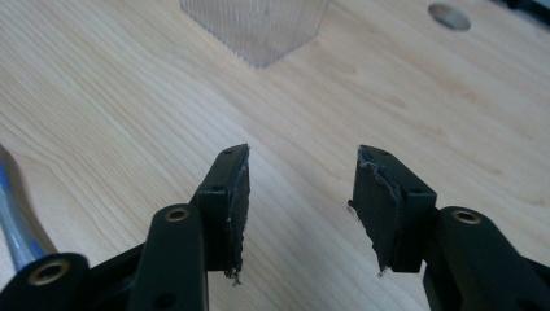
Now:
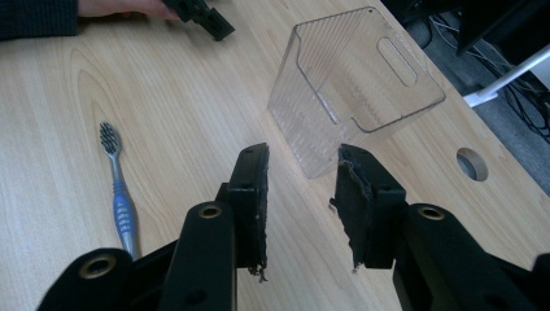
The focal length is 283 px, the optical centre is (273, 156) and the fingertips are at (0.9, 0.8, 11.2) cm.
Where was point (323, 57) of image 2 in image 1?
out of view
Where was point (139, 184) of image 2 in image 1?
[13, 128]
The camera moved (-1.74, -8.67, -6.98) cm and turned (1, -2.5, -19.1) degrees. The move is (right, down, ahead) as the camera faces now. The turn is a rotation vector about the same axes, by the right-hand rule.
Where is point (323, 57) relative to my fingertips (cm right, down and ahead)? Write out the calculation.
Same point in image 1: out of view, so can't triangulate
Depth by eye ≈ 29.1 cm
Right of the camera = (x - centre x) · depth / focal length = (323 - 273) · 29.1 / 283 = 5.1 cm
Down from the camera = (y - centre y) · depth / focal length = (57 - 156) · 29.1 / 283 = -10.2 cm
From the fingertips = (right, down, depth) - fingertips = (5.1, -10.2, 29.1) - (0.9, 0.8, 11.2) = (4.2, -11.0, 17.9) cm
Between the fingers? no
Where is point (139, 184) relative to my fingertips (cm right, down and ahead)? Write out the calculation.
Same point in image 1: (13, 128)
Lens distortion: small
Without the rotation = (13, 128) rotated by (-1, 2.5, 19.1) degrees = (57, 56)
Shift in y = 56 - 184 = -128 px
Pixels from centre = 56 - 156 = -100 px
Depth = (focal length · move down - pixels from centre · move ahead) / shift = (283 · (-8.67) - (-100) · (-6.98)) / (-128) = (-2453.61 - 698) / (-128) = -3151.61 / (-128) = 24.6 cm
Right of the camera ≈ -11.8 cm
Down from the camera ≈ 2.5 cm
From the fingertips = (right, down, depth) - fingertips = (-11.8, 2.5, 24.6) - (0.9, 0.8, 11.2) = (-12.7, 1.7, 13.4) cm
Between the fingers? no
